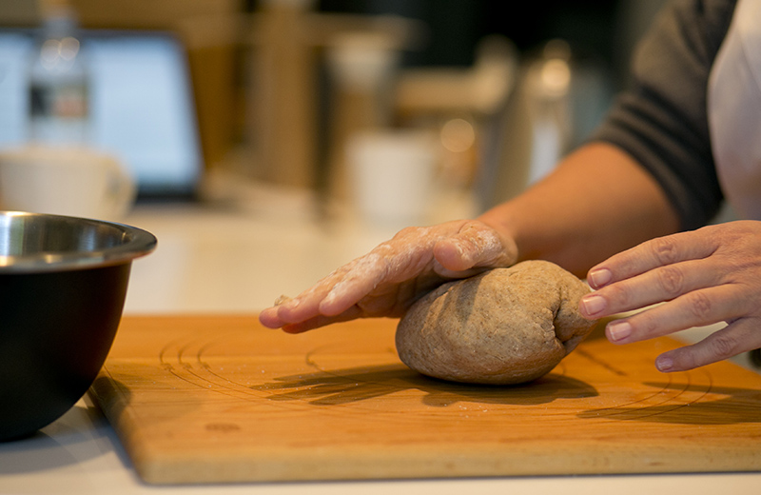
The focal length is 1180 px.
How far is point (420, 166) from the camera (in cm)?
121.5
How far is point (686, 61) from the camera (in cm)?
77.8
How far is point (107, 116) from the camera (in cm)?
111.6
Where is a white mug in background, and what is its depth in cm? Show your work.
Location: (392, 175)
Edge pixels: (383, 130), (402, 226)
Size in the image = sqrt((402 - 383)^2 + (226 - 130)^2) = 98 px
Actual size: about 10.0 cm
Distance = focal length * actual size / size in the image = 1180 * 10.0 / 98 = 120.4 cm
